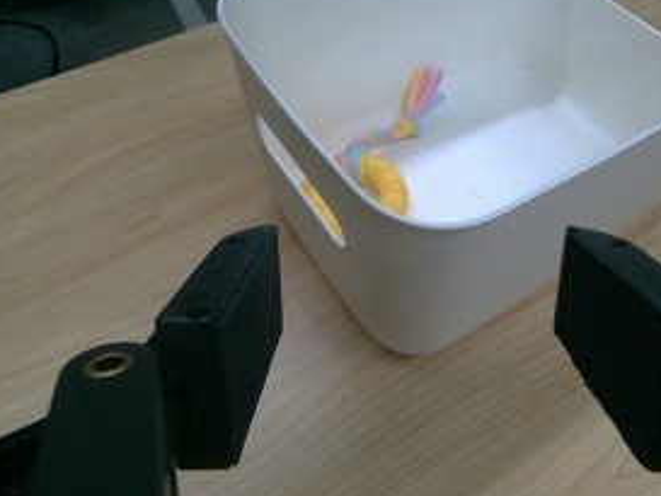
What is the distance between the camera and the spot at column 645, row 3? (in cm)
46.7 centimeters
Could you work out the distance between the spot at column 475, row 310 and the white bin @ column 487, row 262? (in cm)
6.2 centimeters
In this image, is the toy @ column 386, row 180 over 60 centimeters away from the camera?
No
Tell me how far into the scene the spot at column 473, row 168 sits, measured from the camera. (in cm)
36.9 centimeters
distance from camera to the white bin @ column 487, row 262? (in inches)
8.3 inches
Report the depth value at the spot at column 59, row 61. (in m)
1.433 meters
